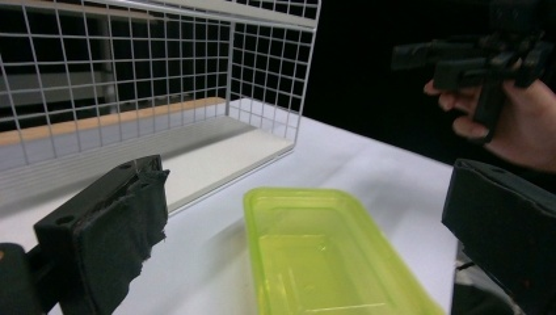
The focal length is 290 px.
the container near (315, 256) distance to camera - 26.7 centimetres
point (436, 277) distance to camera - 27.3 centimetres
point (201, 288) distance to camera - 21.9 centimetres
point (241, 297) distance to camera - 21.9 centimetres
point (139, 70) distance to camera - 53.5 centimetres
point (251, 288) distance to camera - 22.7 centimetres
